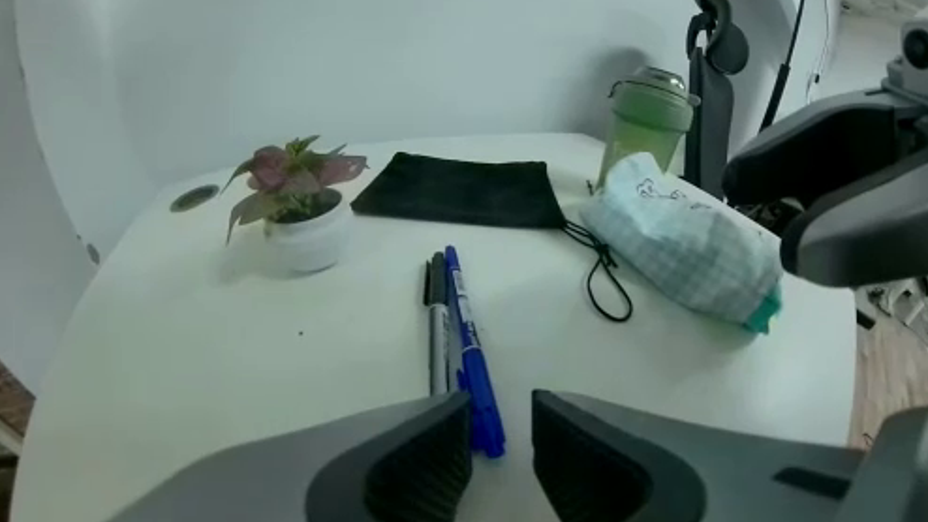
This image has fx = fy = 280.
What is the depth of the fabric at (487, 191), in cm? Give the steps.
Actual size ≈ 19.0 cm
Edges: (370, 184), (552, 196)
Size in pixels = √((552 - 370)² + (196 - 184)²) = 182 px
Distance = focal length × actual size / size in pixels = 280 × 19.0 / 182 = 29.2 cm
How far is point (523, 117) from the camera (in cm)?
60.6
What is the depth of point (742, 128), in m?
1.273
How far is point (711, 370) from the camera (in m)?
0.143
